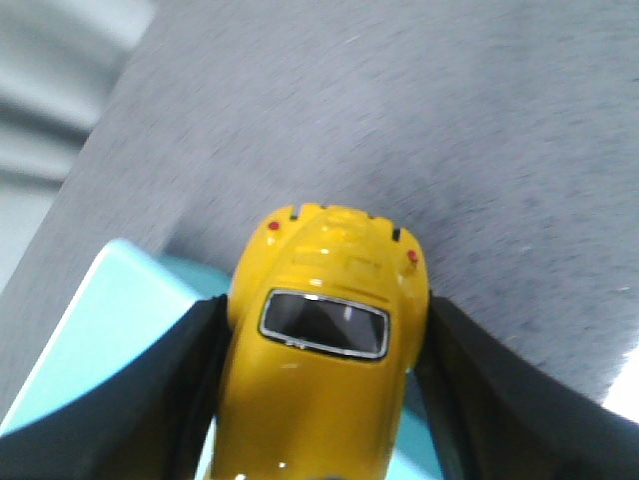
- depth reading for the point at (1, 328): 45.8 cm
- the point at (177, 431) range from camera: 8.8 cm
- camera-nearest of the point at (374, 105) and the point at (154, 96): the point at (374, 105)
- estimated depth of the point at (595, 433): 6.6 cm
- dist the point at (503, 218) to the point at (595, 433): 25.7 cm
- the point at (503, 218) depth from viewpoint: 30.8 cm
